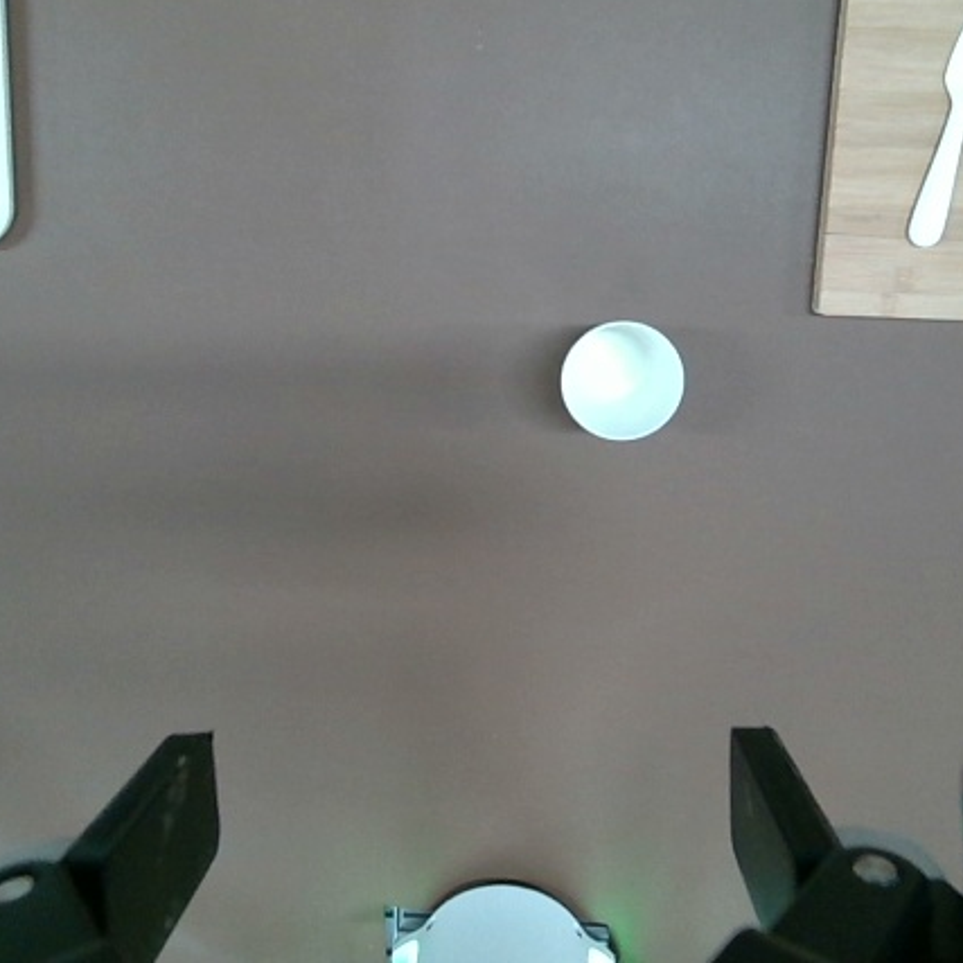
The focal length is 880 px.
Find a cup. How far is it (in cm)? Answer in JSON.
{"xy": [623, 375], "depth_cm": 58.2}
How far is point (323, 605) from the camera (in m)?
0.673
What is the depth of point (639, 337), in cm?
57.0
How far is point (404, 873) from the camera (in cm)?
72.7
